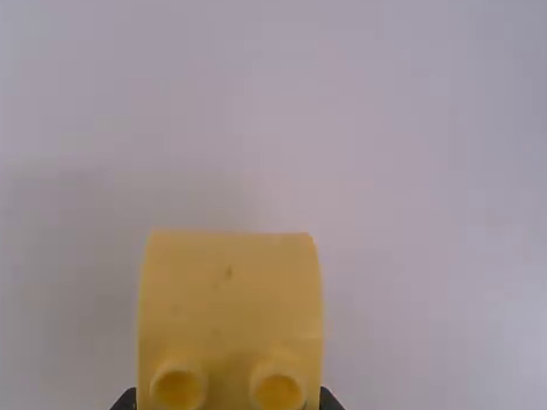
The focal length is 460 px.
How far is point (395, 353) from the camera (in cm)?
14.6
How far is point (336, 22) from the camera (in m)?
0.137
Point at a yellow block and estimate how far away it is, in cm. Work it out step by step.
Location: (230, 303)
Edges: (137, 367), (319, 371)
Size in pixels = sqrt((319 - 137)^2 + (371 - 367)^2) = 182 px
True size ≈ 3.1 cm
Depth = focal length * true size / size in pixels = 460 * 3.1 / 182 = 7.8 cm
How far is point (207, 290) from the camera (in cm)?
7.9
